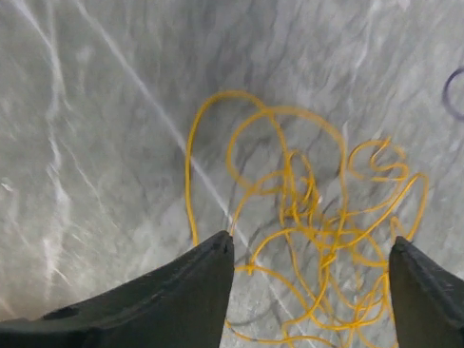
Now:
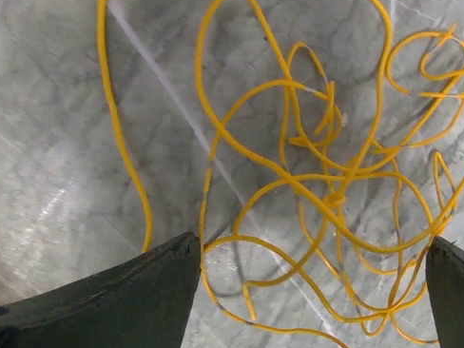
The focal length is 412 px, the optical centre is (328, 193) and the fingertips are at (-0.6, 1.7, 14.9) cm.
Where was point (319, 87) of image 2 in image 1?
[304, 175]
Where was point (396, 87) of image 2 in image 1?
[355, 174]
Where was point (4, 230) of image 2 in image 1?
[103, 282]
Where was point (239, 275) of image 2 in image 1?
[253, 311]
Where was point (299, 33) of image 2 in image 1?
[289, 148]
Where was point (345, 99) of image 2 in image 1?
[320, 187]
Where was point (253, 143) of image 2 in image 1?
[262, 216]
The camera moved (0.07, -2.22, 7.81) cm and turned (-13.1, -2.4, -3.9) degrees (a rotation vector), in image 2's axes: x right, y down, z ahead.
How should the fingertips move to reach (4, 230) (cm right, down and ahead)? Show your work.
Match in image 1: (103, 282)
Lens distortion: small
Corrected for the turn = (103, 282) rotated by (13.1, 2.4, 3.9) degrees = (127, 171)
Parallax in x = 127 − 4 = 123 px
Pixels from centre = 127 − 328 = -201 px
Depth = (focal length × move right − pixels from centre × move ahead) ÷ parallax = (412 × 0.07 − (-201) × 7.81) ÷ 123 = (28.84 − (-1569.81)) ÷ 123 = 1598.65 ÷ 123 = 13.0 cm
Right of the camera ≈ -10.4 cm
Down from the camera ≈ 1.2 cm
Offset = (right, down, depth) − fingertips = (-10.4, 1.2, 13.0) − (-0.6, 1.7, 14.9) = (-9.8, -0.5, -1.9) cm
Is that point where the fingertips would close? no
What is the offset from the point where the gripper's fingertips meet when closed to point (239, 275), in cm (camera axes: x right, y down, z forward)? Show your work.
Match in image 1: (253, 311)
Lens distortion: small
Corrected for the turn = (253, 311) rotated by (13.1, 2.4, 3.9) degrees = (269, 209)
Parallax in y = 209 − 275 = -66 px
Pixels from centre = 209 − 193 = 16 px
Depth = (focal length × move down − pixels from centre × move ahead) ÷ parallax = (412 × (-2.22) − 16 × 7.81) ÷ (-66) = (-914.64 − 124.96) ÷ (-66) = -1039.6 ÷ (-66) = 15.8 cm
Right of the camera = (x − centre x) × depth ÷ focal length = (239 − 328) × 15.8 ÷ 412 = -3.4 cm
Down from the camera = (y − centre y) × depth ÷ focal length = (275 − 193) × 15.8 ÷ 412 = 3.1 cm
Offset = (right, down, depth) − fingertips = (-3.4, 3.1, 15.8) − (-0.6, 1.7, 14.9) = (-2.8, 1.4, 0.9) cm
Is that point where the fingertips would close? maybe
